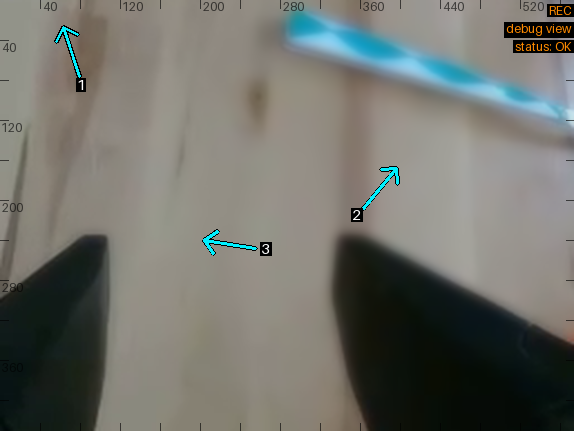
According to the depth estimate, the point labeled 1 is 25.6 centimetres from the camera.
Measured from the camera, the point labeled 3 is 25.6 centimetres away.
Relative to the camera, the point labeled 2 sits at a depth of 29.4 centimetres.
